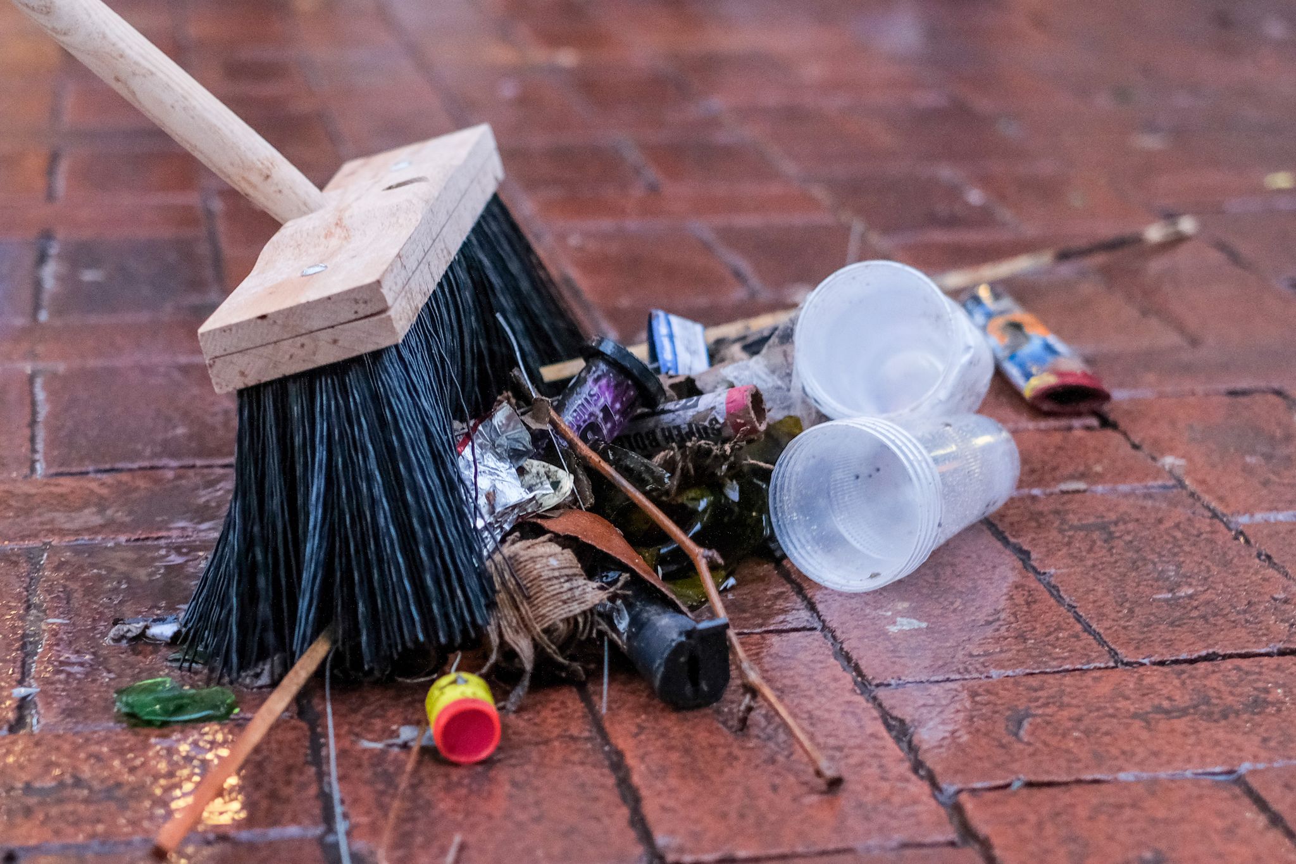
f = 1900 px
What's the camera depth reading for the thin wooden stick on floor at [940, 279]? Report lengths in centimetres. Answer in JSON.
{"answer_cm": 107.3}
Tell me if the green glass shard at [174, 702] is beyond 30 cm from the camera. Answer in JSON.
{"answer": true}
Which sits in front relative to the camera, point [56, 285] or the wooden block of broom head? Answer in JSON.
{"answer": "wooden block of broom head"}
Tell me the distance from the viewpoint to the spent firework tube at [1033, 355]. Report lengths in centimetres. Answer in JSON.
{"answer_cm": 99.2}
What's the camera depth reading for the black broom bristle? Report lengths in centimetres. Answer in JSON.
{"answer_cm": 73.2}
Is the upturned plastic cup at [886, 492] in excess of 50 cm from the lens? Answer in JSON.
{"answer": true}
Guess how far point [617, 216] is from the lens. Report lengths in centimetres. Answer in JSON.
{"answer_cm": 120.4}
